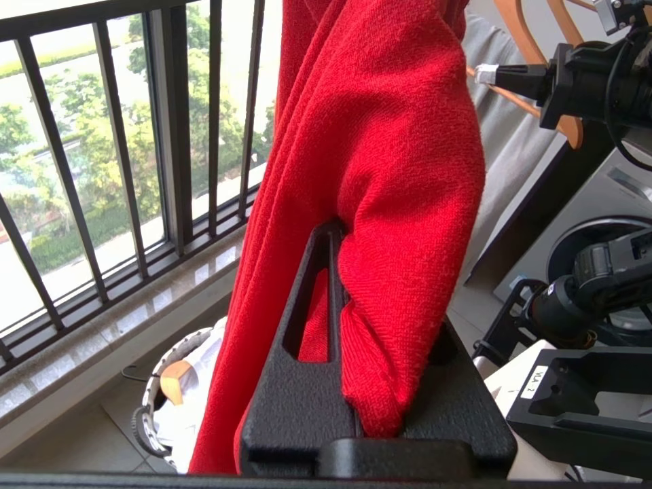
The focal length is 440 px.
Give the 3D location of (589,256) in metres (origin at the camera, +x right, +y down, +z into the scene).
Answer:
(0.386, 0.017, 0.656)

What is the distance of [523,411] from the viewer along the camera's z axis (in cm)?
35.7

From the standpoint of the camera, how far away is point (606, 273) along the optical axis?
0.617 metres

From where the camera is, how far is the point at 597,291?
636 mm

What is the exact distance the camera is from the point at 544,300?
71.7cm

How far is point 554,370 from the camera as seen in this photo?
38.5cm

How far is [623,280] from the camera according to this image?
601 mm

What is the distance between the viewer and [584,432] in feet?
1.040

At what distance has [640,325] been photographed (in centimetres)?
153.5

